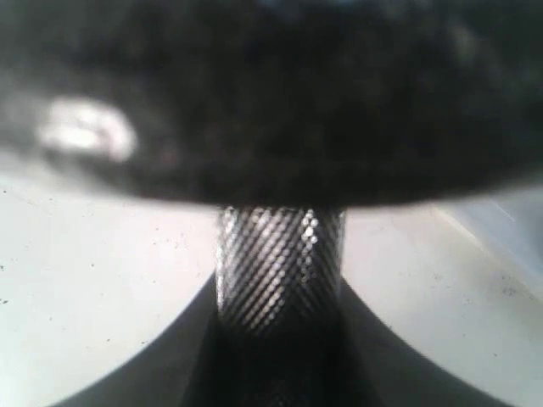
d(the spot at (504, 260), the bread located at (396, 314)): not in the image
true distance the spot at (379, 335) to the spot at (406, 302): 4.3 inches
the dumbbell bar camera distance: 3.1 inches
